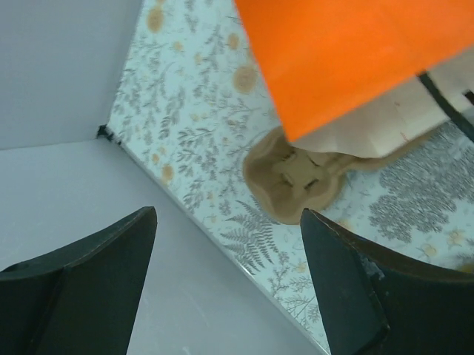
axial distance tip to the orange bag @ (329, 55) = 8 cm
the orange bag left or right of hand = Right
